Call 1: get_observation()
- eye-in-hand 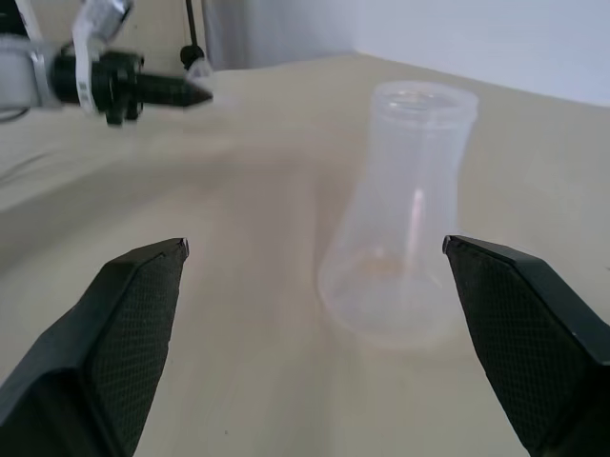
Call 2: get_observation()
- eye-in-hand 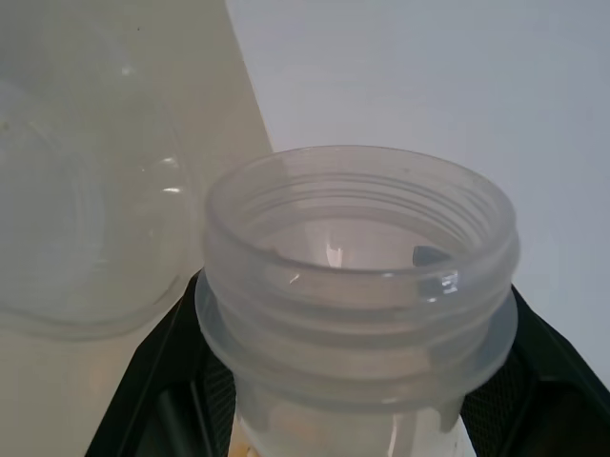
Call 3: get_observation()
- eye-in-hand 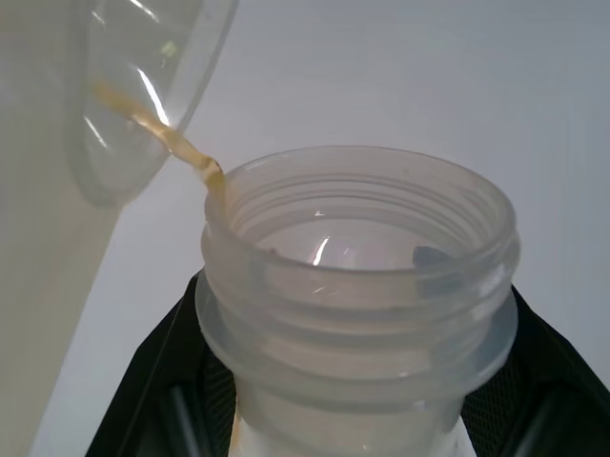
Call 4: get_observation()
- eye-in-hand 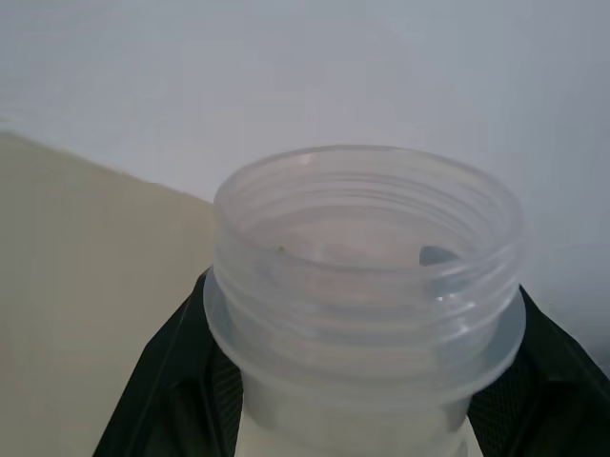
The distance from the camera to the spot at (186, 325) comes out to 7 centimetres.
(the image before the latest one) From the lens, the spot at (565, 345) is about 7 centimetres away.
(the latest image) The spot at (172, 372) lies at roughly 6 centimetres from the camera.
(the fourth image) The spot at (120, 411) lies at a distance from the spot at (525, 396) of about 7 centimetres.
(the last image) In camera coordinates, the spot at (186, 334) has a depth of 7 centimetres.
